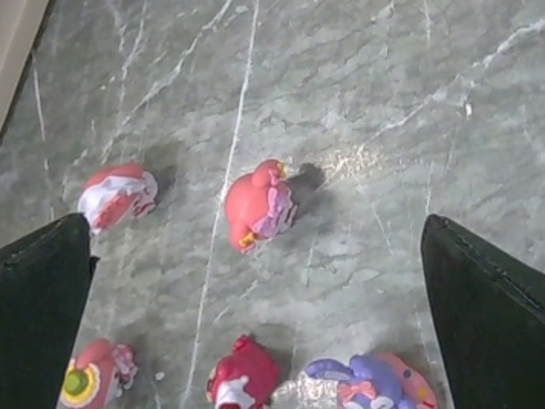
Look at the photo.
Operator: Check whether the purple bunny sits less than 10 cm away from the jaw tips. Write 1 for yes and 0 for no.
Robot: 0
